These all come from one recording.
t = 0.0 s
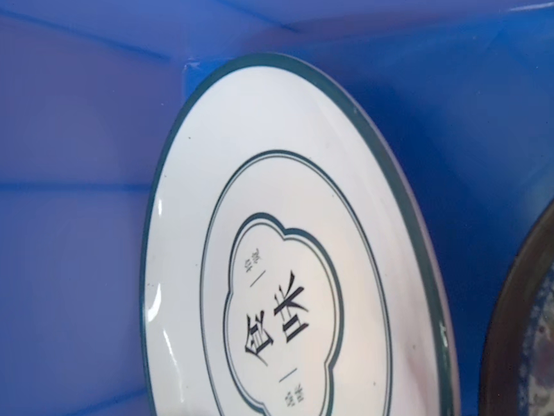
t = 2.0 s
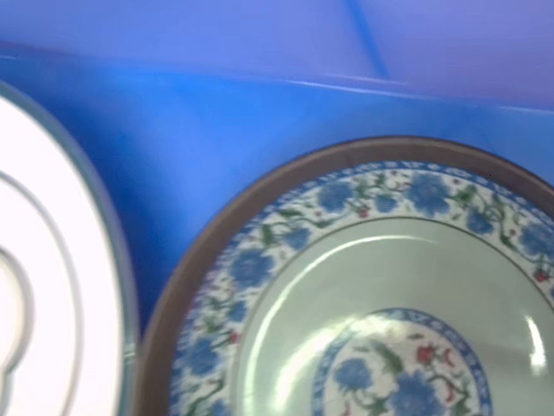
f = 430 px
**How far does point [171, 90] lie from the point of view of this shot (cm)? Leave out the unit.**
16.7

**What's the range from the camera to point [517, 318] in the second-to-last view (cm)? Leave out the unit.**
9.5

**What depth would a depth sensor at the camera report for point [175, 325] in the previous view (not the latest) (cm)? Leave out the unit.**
21.5

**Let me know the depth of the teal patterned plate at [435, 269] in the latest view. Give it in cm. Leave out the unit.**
12.2

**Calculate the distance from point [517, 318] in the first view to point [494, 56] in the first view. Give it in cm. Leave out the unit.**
6.9

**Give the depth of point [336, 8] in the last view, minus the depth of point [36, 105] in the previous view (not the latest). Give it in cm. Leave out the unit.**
-11.4

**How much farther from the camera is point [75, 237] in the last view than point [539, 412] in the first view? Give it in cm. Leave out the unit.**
5.8

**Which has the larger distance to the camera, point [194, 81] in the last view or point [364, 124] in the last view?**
point [194, 81] in the last view

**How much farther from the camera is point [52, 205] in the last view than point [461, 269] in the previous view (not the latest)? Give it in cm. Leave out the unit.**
3.5

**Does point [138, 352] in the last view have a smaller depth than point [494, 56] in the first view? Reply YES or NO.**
NO

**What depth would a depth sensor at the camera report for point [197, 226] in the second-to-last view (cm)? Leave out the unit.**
19.8

